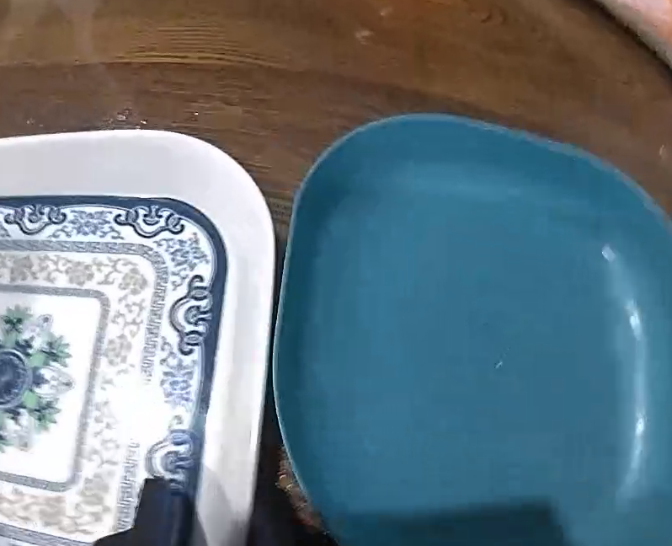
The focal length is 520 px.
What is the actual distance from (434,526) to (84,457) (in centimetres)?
9.1

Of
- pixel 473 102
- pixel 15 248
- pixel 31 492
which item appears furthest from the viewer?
pixel 473 102

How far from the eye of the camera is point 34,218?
139mm

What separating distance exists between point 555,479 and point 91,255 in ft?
0.47

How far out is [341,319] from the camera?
0.441 ft

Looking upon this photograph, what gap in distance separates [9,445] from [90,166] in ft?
0.28

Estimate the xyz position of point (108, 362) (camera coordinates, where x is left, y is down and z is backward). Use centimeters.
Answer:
(5.9, 2.3, -12.4)

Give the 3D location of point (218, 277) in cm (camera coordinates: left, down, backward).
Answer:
(3.1, 0.1, -13.5)

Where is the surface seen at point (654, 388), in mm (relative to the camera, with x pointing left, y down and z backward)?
(-99, 28, -134)

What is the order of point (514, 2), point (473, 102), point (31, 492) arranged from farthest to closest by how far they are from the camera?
point (514, 2)
point (473, 102)
point (31, 492)

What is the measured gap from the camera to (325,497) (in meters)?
0.11

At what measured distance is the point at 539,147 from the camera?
0.15 m

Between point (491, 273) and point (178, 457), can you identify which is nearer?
point (178, 457)

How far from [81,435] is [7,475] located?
0.03 metres

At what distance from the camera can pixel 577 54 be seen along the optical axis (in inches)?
8.40

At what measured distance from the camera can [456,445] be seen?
12.8 centimetres

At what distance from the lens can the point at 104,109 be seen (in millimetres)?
167

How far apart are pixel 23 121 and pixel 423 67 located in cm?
15.1

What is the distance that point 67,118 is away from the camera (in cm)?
16.4

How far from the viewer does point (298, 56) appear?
7.32 inches

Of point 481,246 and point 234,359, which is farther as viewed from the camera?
point 481,246

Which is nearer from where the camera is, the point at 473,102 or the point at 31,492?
the point at 31,492

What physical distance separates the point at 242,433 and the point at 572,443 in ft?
0.30
